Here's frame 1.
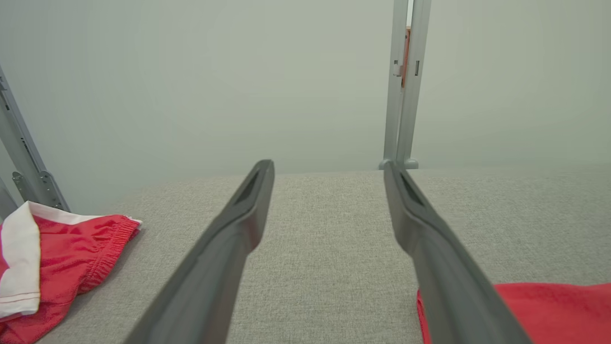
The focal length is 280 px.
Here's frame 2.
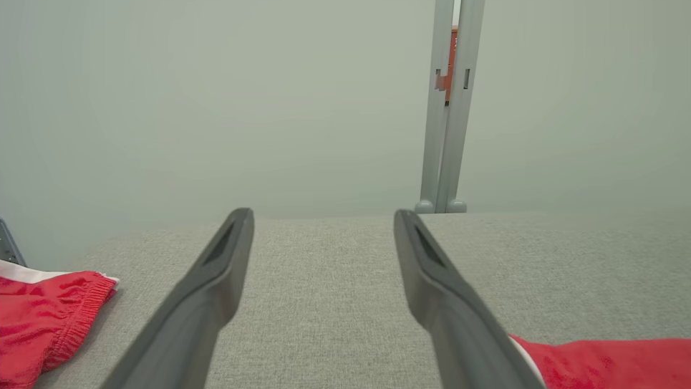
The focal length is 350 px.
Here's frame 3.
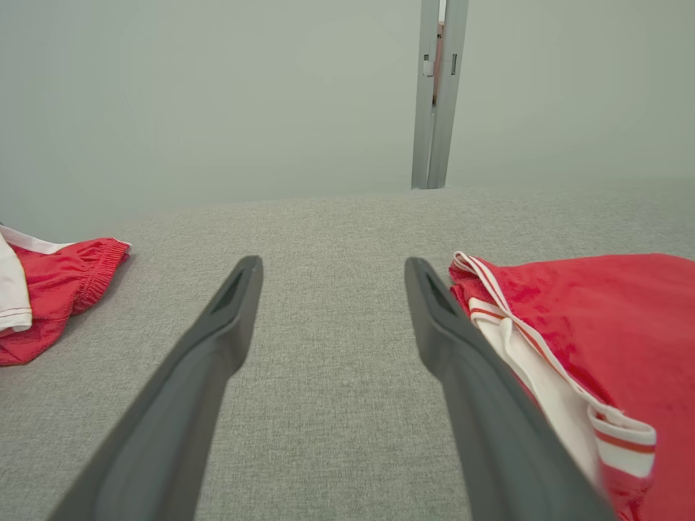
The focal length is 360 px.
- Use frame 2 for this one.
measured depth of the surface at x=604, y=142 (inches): 27.9
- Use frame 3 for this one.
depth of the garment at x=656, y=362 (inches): 7.4
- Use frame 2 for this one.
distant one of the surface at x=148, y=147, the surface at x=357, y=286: surface at x=148, y=147
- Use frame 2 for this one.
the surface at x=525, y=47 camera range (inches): 24.8
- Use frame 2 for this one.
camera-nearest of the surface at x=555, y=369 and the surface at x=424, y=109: surface at x=555, y=369
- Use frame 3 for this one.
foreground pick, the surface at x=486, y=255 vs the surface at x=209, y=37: surface at x=486, y=255
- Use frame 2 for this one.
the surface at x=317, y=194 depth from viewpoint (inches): 28.7
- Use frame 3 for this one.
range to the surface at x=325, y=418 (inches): 7.9
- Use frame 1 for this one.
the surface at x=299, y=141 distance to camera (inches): 28.3
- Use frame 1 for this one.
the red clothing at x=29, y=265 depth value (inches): 9.7
